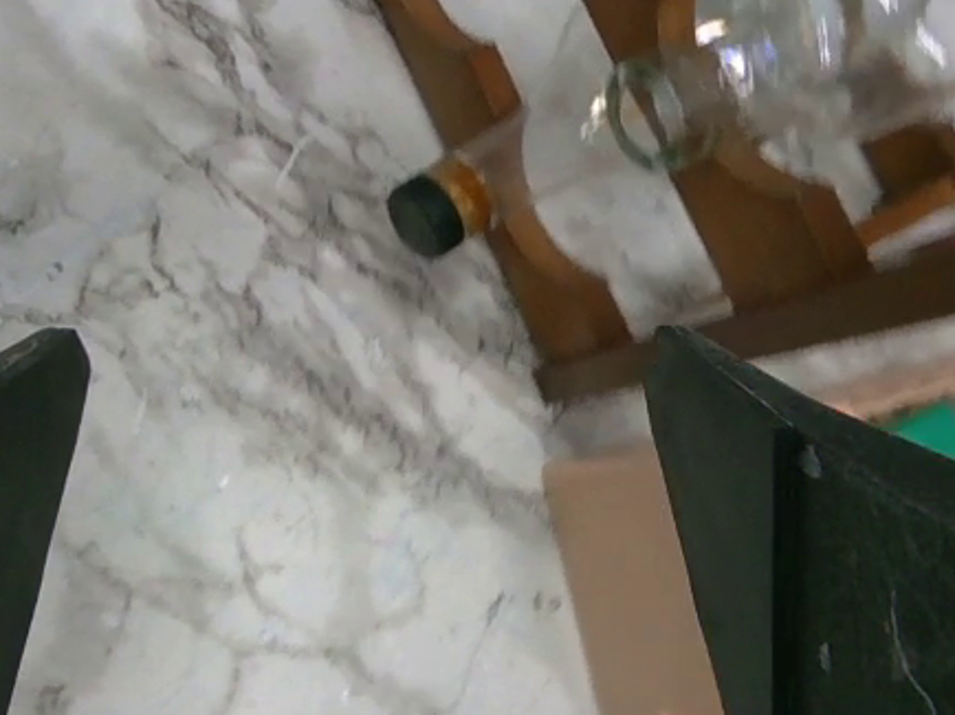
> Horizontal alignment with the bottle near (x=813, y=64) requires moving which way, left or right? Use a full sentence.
With respect to the fingers, the bottle near (x=813, y=64) is located on the right.
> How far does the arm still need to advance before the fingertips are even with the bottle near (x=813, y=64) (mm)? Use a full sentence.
The along-axis distance from the fingertips to the bottle near (x=813, y=64) works out to 109 mm.
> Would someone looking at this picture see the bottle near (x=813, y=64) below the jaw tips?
No.
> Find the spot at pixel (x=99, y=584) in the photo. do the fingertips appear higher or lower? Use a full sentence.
The fingertips are higher in the photo.
